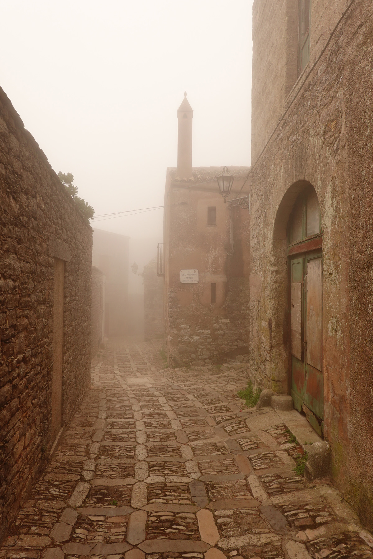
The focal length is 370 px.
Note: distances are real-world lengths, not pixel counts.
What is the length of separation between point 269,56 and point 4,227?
491 centimetres

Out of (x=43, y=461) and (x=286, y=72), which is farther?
(x=286, y=72)

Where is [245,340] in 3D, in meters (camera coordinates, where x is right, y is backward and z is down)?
(1.74, -11.00, 1.81)

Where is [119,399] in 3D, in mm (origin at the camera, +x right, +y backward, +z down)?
(-1278, -7031, 2276)

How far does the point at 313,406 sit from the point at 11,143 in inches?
153

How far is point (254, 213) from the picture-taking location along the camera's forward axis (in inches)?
259

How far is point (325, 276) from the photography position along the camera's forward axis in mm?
3398

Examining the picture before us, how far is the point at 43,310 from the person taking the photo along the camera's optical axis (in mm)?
3508

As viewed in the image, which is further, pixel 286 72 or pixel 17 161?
pixel 286 72

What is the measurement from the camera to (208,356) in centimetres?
1095

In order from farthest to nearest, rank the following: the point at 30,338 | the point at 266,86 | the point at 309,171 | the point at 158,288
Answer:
the point at 158,288, the point at 266,86, the point at 309,171, the point at 30,338

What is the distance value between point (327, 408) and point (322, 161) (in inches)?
88.8

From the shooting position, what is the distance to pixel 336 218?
3.13 metres

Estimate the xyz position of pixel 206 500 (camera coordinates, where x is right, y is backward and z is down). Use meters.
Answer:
(0.18, -3.24, 1.94)

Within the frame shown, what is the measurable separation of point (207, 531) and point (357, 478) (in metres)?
1.18

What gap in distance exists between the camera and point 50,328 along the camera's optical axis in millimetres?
3838

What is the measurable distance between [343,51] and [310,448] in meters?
3.41

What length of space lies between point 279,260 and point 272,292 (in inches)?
18.9

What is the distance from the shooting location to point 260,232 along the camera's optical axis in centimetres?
606

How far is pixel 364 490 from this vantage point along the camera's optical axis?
259cm

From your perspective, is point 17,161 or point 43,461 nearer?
point 17,161

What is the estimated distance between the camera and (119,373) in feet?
34.6

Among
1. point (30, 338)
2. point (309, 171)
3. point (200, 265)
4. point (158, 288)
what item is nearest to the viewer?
point (30, 338)
